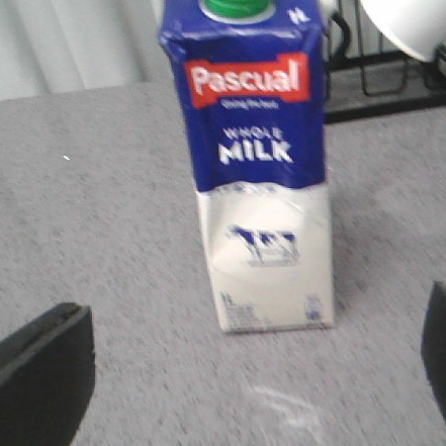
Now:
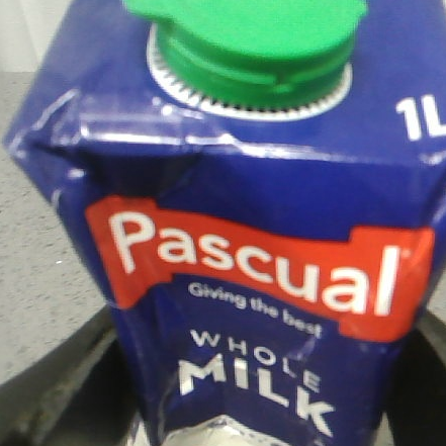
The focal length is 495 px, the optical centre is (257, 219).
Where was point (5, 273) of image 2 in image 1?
[97, 211]
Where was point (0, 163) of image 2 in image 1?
[74, 151]
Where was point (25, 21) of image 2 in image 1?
[71, 52]
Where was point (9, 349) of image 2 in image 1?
[111, 248]
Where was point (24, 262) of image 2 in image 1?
[108, 204]
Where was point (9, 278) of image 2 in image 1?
[100, 214]
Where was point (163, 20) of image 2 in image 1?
out of view
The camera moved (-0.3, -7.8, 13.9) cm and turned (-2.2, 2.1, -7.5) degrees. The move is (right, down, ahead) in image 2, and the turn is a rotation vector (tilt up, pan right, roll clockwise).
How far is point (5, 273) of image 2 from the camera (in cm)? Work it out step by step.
Match in image 1: (97, 211)
Lens distortion: small
Without the rotation = (97, 211) rotated by (2.2, -2.1, 7.5) degrees = (80, 169)
Shift in y = 169 - 273 = -104 px
Pixels from centre = 169 - 219 = -50 px
Depth = (focal length * move down - pixels from centre * move ahead) / shift = (495 * (-7.8) - (-50) * 13.9) / (-104) = (-3861 - (-695)) / (-104) = -3166 / (-104) = 30.4 cm
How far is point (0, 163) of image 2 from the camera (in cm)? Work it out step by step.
Match in image 1: (74, 151)
Lens distortion: small
Without the rotation = (74, 151) rotated by (2.2, -2.1, 7.5) degrees = (64, 105)
Shift in x = 64 - 0 = 64 px
Pixels from centre = 64 - 257 = -193 px
Depth = (focal length * move right - pixels from centre * move ahead) / shift = (495 * (-0.3) - (-193) * 13.9) / 64 = (-148.5 - (-2682.7)) / 64 = 2534.2 / 64 = 39.6 cm
